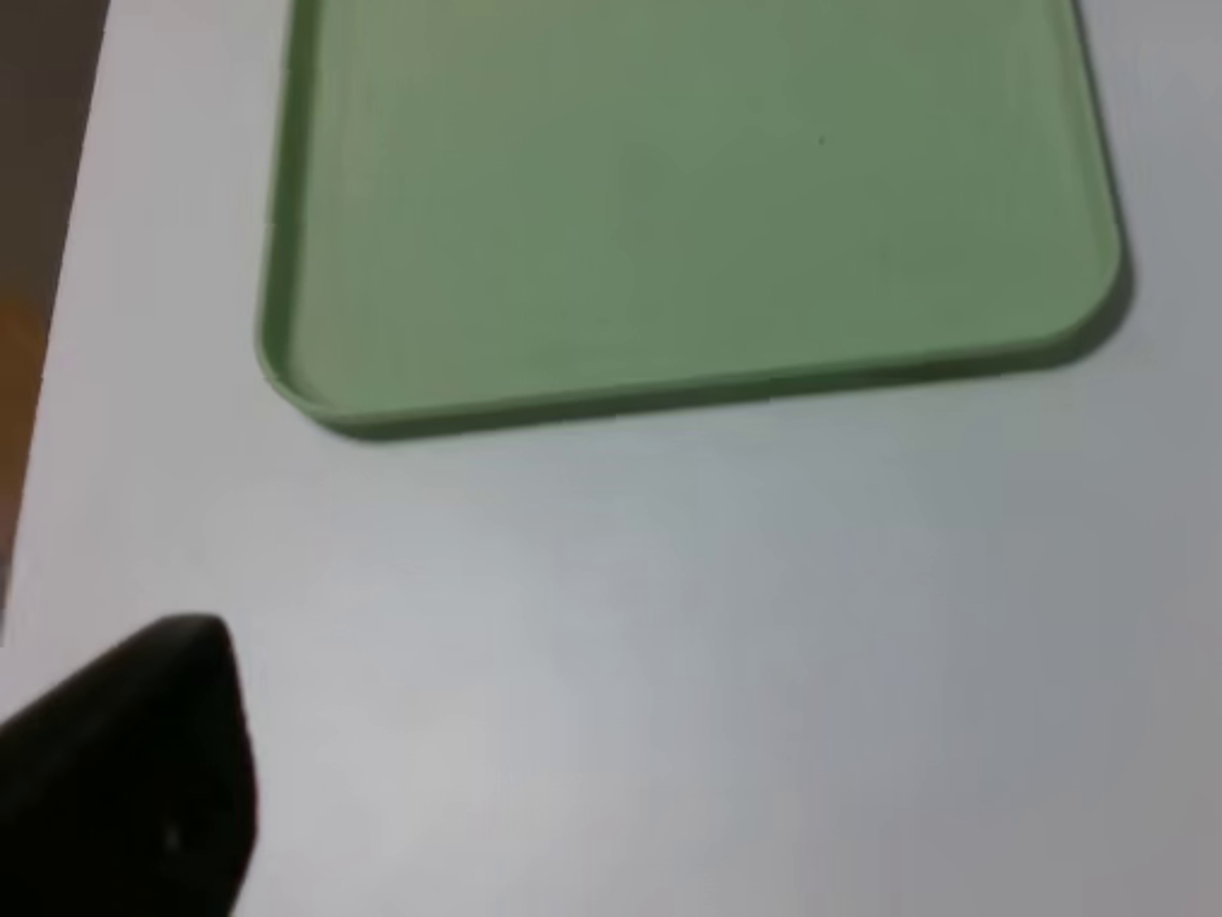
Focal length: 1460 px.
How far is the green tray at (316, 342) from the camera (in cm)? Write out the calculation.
True size ≈ 27.2 cm
Edge pixels: (285, 99), (1093, 99)
Size in the image = 1093 - 285 = 808 px
Depth = focal length × true size / size in the image = 1460 × 27.2 / 808 = 49.1 cm
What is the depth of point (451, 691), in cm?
40.8
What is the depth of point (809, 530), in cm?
42.0
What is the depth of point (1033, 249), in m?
0.454
